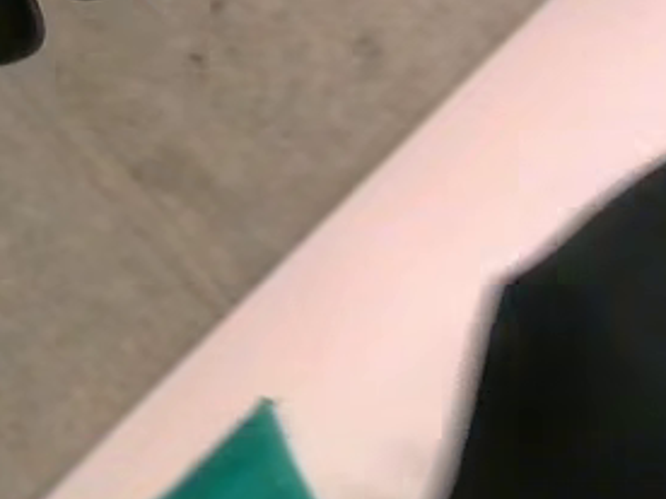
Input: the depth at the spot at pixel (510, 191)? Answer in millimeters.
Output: 523
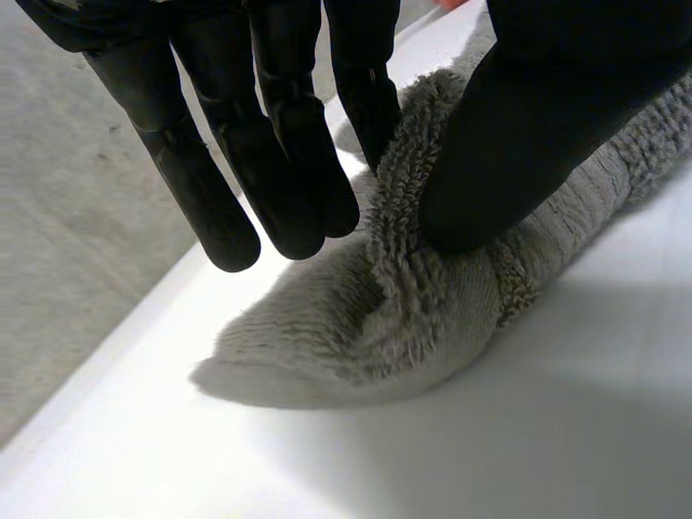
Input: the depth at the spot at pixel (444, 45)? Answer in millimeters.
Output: 410
